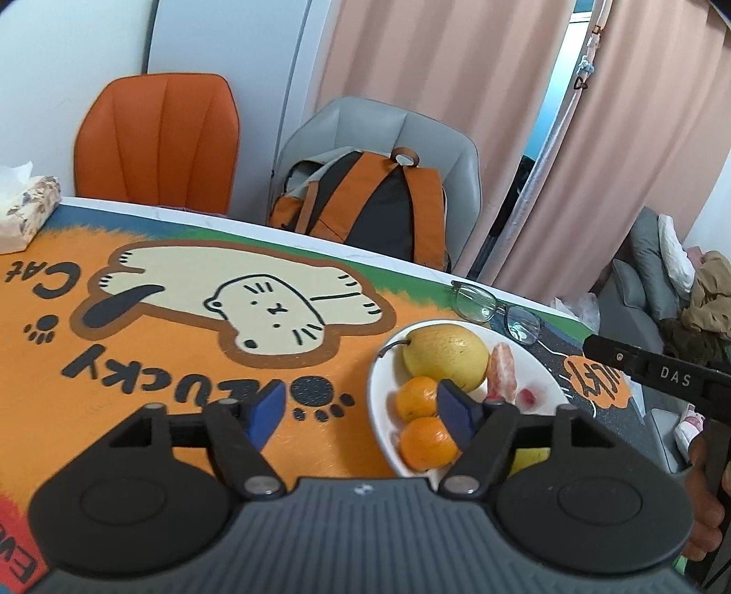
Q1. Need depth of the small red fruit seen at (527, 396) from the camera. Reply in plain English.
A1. Roughly 11.7 inches from the viewpoint.

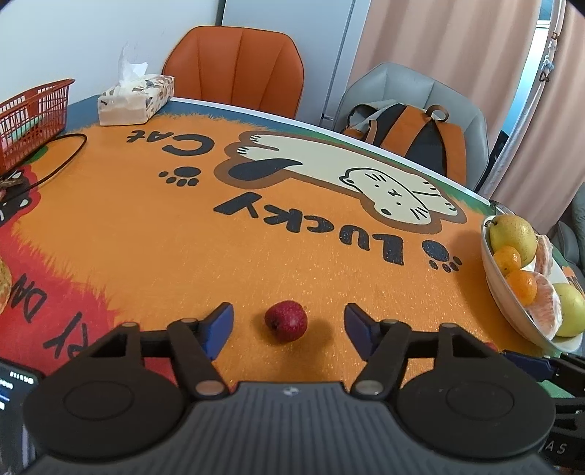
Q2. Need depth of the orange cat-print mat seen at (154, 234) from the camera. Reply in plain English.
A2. Roughly 7.8 inches from the viewpoint.

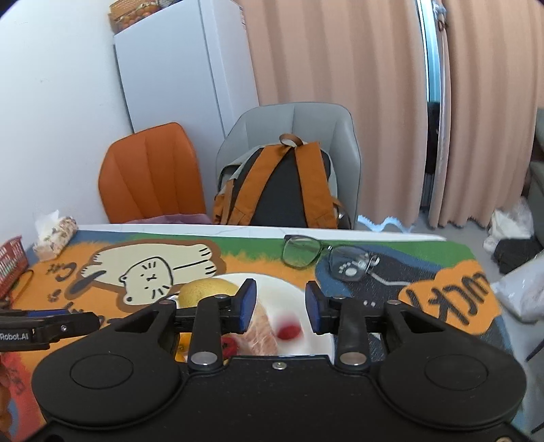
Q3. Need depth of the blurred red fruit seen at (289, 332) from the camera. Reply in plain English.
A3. Roughly 9.6 inches from the viewpoint.

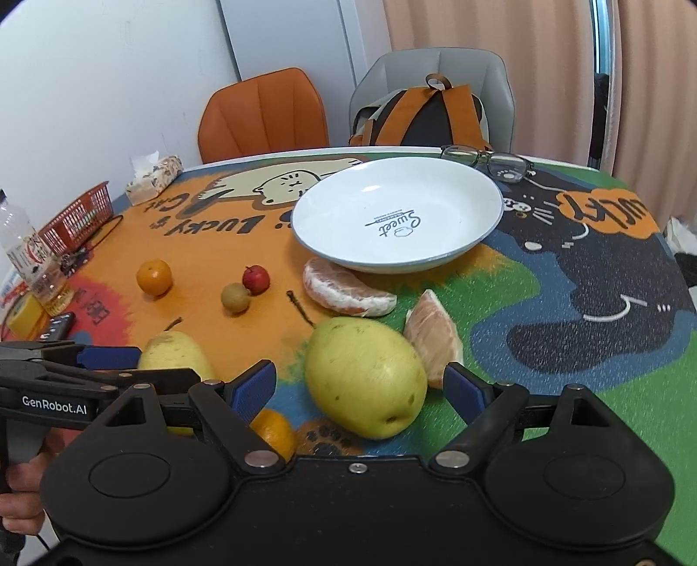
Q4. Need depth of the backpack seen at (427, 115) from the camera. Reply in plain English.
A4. Roughly 26.8 inches from the viewpoint.

